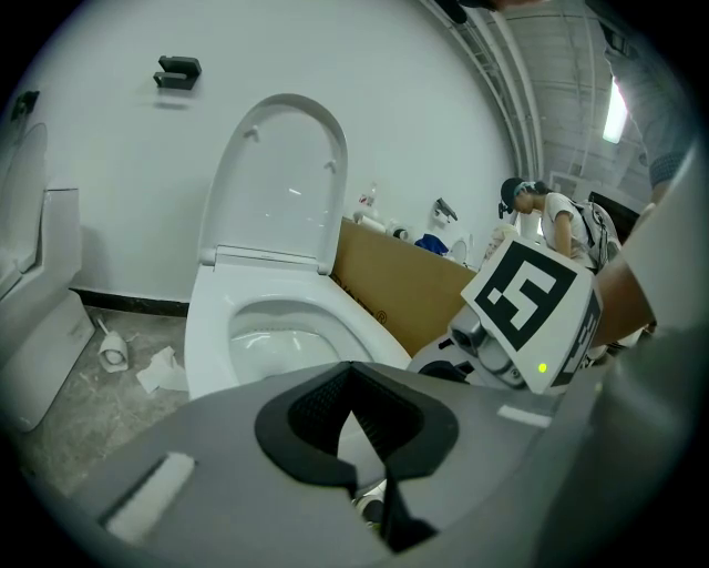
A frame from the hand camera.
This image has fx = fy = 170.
(1) What depth does the camera see the point at (503, 318) at? Give it in cm.
Solution: Its depth is about 8.3 cm.
(2) distance from camera to the point at (471, 230)? Give it in cm.
Solution: Approximately 160.2 cm.
(3) Looking at this photo, what's the depth of the point at (361, 129)? Give it in cm.
Solution: Close to 65.2 cm.
(4) Work out how far the point at (264, 244) is from the camera's viewpoint. Give it in cm.
Solution: Approximately 44.4 cm.
(5) How far back from the lens is the point at (326, 269)? Give it in cm.
Solution: Its depth is about 54.9 cm.
(6) Guess how far the point at (445, 362) is from the lens. Give it in cm.
Solution: Roughly 13.4 cm.
(7) How far would I have to move to get from the point at (471, 230) to the point at (326, 269) in a straight line? Give it in cm.
Solution: The distance is about 184.9 cm.
